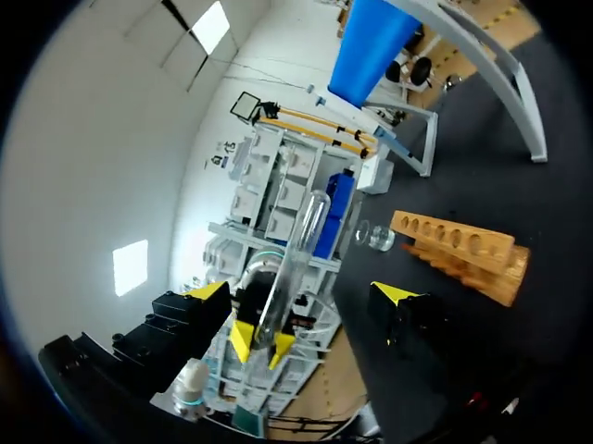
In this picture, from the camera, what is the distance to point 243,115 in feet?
5.032

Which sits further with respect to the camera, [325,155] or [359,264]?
[325,155]

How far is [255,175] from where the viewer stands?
1.878 m

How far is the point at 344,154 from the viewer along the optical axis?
2.243m

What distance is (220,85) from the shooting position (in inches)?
87.71

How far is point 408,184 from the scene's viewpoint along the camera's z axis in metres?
0.442

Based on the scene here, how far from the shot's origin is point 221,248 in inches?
78.13

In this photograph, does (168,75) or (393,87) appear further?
(393,87)

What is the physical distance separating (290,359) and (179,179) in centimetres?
311.6

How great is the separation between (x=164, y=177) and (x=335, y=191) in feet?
6.665

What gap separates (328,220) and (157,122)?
207.9 cm

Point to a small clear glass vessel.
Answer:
[374, 238]

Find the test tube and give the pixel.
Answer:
[297, 249]

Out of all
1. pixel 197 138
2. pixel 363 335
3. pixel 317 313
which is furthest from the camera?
pixel 197 138

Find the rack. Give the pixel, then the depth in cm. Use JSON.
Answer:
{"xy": [463, 247], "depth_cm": 14.7}

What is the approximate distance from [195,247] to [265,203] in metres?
1.233

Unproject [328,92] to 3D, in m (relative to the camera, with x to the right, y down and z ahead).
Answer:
(0.049, -0.219, 0.295)

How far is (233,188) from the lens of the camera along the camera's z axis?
94.12 inches

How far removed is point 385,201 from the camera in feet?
1.826

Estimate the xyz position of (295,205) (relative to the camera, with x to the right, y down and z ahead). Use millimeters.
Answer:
(-51, -97, 1832)
